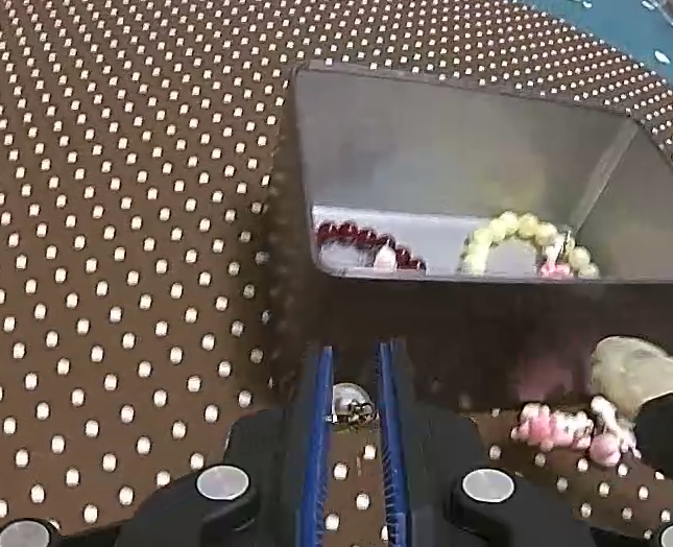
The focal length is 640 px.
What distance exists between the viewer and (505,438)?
209 millimetres

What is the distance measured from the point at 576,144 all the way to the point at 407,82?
0.266ft

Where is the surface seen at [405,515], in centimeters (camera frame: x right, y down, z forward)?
(0.9, 3.2, 8.1)

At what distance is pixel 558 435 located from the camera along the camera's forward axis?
205 millimetres

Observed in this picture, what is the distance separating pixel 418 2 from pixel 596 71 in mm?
139

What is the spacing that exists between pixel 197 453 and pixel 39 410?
5.1 cm

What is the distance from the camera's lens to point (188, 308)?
220 mm

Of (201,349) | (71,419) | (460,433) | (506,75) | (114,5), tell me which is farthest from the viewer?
(506,75)

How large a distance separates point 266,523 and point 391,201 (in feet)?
0.638

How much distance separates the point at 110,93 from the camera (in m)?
0.291

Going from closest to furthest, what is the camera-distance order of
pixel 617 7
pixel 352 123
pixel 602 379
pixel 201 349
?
pixel 602 379, pixel 201 349, pixel 352 123, pixel 617 7

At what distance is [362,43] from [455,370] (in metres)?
0.248

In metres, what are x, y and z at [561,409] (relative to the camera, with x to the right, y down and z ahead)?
(0.080, 0.050, 0.219)

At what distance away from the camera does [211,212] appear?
9.93 inches

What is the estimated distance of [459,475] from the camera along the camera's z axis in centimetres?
8.7

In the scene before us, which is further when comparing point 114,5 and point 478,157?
point 114,5

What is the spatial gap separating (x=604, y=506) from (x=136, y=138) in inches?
9.41

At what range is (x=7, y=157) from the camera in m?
0.248

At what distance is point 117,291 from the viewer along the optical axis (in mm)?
217

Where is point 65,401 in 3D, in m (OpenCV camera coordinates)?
(-0.083, 0.041, 0.185)

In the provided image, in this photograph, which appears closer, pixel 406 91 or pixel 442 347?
pixel 442 347

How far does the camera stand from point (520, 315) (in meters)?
0.172

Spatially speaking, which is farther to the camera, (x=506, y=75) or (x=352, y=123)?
(x=506, y=75)
